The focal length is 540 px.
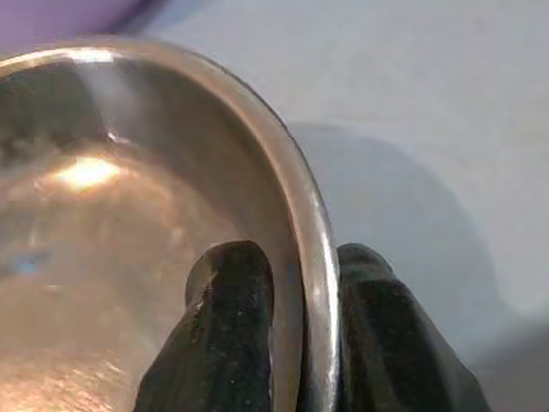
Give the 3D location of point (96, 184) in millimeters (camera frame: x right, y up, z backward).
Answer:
(-50, 6, -150)

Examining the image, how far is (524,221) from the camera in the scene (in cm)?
11.9

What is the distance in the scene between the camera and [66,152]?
0.155m

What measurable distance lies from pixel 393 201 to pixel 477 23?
72mm

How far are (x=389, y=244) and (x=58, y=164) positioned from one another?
9.8 cm

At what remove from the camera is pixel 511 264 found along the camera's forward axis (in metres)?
0.113

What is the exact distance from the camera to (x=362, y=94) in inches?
6.55

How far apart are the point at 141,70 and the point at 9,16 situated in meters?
0.133

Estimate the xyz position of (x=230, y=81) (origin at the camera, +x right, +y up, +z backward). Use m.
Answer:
(-0.009, 0.025, -0.110)

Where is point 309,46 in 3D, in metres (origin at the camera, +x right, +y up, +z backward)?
(0.012, 0.056, -0.195)

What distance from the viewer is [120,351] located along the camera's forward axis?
4.87 inches

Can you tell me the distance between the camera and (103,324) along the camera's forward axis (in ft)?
0.427

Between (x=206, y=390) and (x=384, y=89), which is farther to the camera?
(x=384, y=89)

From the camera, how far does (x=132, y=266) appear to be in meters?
0.137

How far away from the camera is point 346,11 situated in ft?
0.665

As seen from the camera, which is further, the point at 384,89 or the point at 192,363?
the point at 384,89

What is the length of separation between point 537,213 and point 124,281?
0.325ft

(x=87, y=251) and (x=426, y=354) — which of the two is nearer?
(x=426, y=354)

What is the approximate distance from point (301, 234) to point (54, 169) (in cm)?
10.2

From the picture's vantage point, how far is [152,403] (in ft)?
0.198

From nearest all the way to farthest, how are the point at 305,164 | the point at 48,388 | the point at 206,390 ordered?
the point at 206,390 < the point at 305,164 < the point at 48,388

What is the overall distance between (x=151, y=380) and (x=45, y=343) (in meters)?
0.082

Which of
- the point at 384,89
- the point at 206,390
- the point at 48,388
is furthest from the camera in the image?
the point at 384,89
